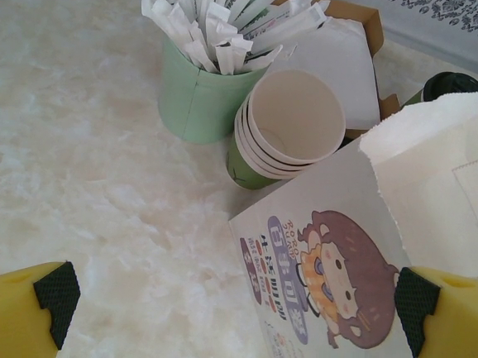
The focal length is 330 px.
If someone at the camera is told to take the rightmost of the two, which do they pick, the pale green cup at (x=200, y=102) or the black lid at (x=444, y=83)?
the black lid

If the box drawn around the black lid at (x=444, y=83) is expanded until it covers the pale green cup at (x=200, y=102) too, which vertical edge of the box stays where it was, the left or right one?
right

